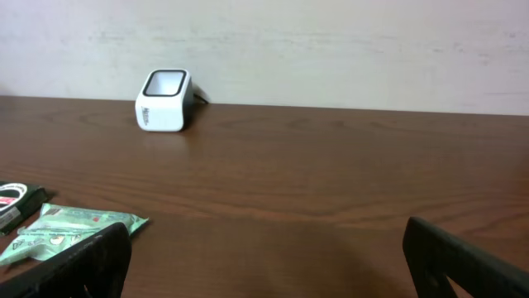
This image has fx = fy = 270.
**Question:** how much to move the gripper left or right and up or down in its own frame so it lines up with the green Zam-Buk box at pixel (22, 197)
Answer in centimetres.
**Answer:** The gripper should go 28.5 cm left and 11.3 cm down.

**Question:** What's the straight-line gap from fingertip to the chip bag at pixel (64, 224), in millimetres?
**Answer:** Around 274 mm, I'd say.

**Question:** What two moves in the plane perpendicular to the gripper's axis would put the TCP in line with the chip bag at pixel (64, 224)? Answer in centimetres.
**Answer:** The alignment correction needed for the chip bag at pixel (64, 224) in the gripper's own frame is 20.4 cm left and 11.5 cm down.

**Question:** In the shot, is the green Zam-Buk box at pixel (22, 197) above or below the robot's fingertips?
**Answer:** In the shot, the green Zam-Buk box at pixel (22, 197) is above the robot's fingertips.

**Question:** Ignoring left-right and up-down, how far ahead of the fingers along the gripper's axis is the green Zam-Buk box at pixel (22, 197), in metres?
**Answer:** Something like 0.188 m.

